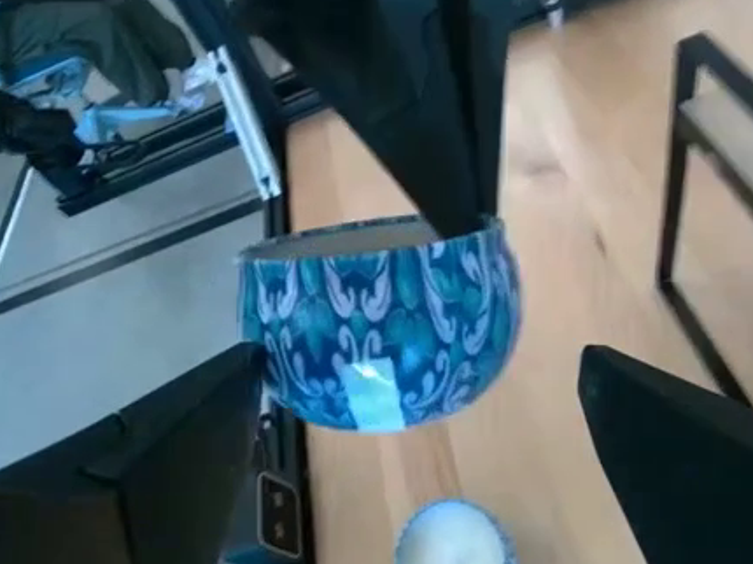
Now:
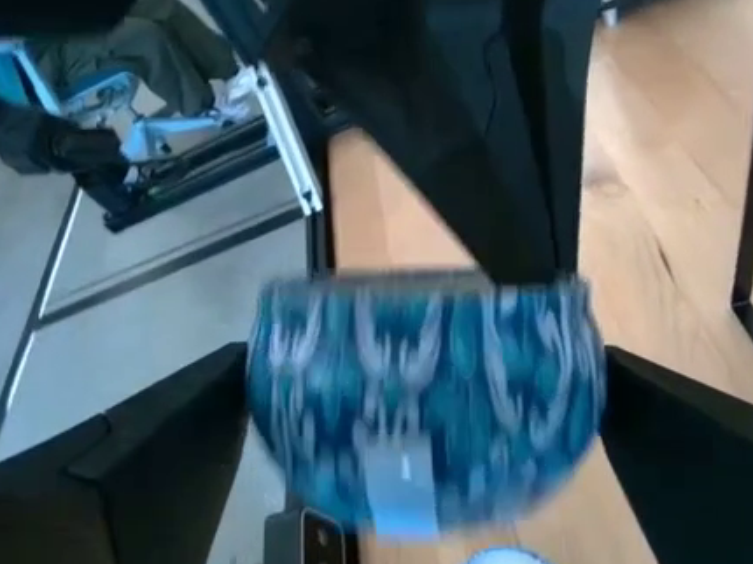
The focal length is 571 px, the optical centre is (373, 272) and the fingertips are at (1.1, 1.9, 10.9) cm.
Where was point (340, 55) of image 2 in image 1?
[305, 25]
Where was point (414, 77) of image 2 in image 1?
[365, 46]
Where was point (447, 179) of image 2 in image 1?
[391, 135]
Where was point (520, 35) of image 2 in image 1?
[452, 14]
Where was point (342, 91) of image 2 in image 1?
[304, 60]
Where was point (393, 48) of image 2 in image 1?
[349, 20]
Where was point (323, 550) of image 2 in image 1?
[279, 511]
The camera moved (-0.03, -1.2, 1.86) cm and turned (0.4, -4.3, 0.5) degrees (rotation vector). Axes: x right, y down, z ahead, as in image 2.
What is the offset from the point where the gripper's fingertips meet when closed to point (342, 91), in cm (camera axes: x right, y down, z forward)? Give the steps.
In image 1: (304, 60)
Lens distortion: small
Without the rotation = (304, 60) rotated by (-0.4, 4.3, -0.5) degrees = (345, 66)
Shift in y = 66 − 91 = -25 px
Pixels from centre = 66 − 272 = -206 px
Depth = (focal length × move down − pixels from centre × move ahead) ÷ shift = (571 × (-1.2) − (-206) × 1.86) ÷ (-25) = (-685.2 − (-383.16)) ÷ (-25) = -302.04 ÷ (-25) = 12.1 cm
Right of the camera = (x − centre x) × depth ÷ focal length = (342 − 373) × 12.1 ÷ 571 = -0.7 cm
Down from the camera = (y − centre y) × depth ÷ focal length = (91 − 272) × 12.1 ÷ 571 = -3.8 cm
From the fingertips = (right, down, depth) − fingertips = (-0.7, -3.8, 12.1) − (1.1, 1.9, 10.9) = (-1.8, -5.7, 1.2) cm
Between the fingers? no
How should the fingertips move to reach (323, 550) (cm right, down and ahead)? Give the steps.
In image 1: (279, 511)
Lens distortion: small
Without the rotation = (279, 511) rotated by (-0.4, 4.3, -0.5) degrees = (324, 514)
Shift in y = 514 − 550 = -36 px
Pixels from centre = 514 − 272 = 242 px
Depth = (focal length × move down − pixels from centre × move ahead) ÷ shift = (571 × (-1.2) − 242 × 1.86) ÷ (-36) = (-685.2 − 450.12) ÷ (-36) = -1135.32 ÷ (-36) = 31.5 cm
Right of the camera ≈ -2.8 cm
Down from the camera ≈ 15.5 cm
From the fingertips = (right, down, depth) − fingertips = (-2.8, 15.5, 31.5) − (1.1, 1.9, 10.9) = (-3.9, 13.6, 20.6) cm
Between the fingers? no
